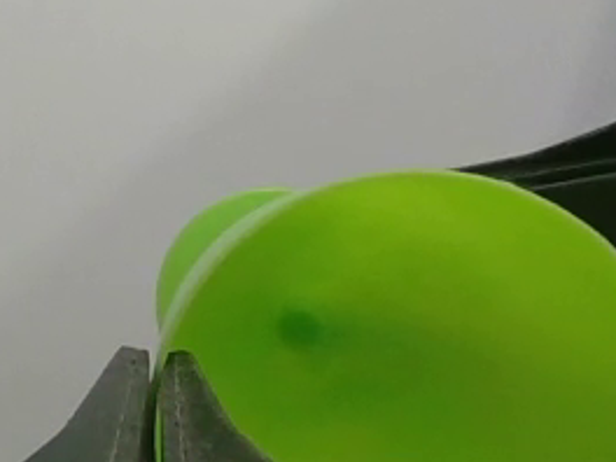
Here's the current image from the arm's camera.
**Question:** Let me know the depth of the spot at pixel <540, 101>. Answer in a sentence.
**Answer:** Along the camera's viewing axis, the spot at pixel <540, 101> is 0.703 metres out.

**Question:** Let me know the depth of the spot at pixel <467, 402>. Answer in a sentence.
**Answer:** Along the camera's viewing axis, the spot at pixel <467, 402> is 0.162 metres out.

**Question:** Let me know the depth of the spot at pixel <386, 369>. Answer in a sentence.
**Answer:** Along the camera's viewing axis, the spot at pixel <386, 369> is 0.164 metres out.

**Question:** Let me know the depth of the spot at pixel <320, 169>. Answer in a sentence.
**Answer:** Along the camera's viewing axis, the spot at pixel <320, 169> is 0.620 metres out.

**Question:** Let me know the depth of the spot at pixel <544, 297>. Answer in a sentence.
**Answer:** Along the camera's viewing axis, the spot at pixel <544, 297> is 0.153 metres out.

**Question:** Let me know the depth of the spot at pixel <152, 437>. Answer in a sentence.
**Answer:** Along the camera's viewing axis, the spot at pixel <152, 437> is 0.123 metres out.

